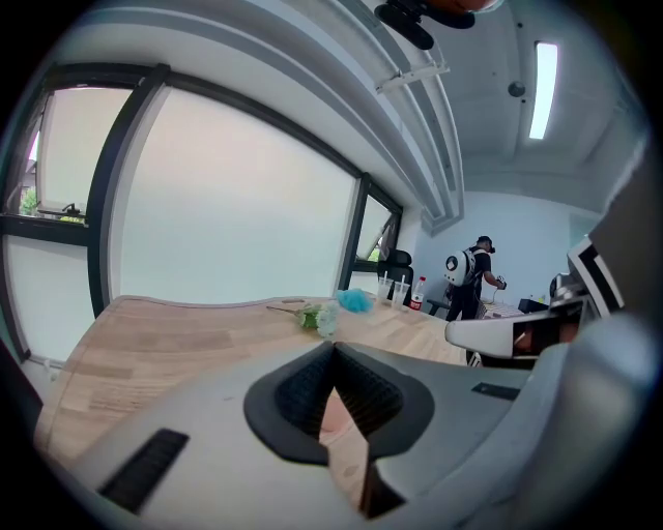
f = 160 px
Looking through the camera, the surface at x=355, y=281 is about 1.613 metres away.
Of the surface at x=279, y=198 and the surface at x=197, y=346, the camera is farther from the surface at x=279, y=198.
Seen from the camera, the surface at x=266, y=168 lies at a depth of 0.828 metres.
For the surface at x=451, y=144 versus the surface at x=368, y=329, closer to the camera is the surface at x=368, y=329.
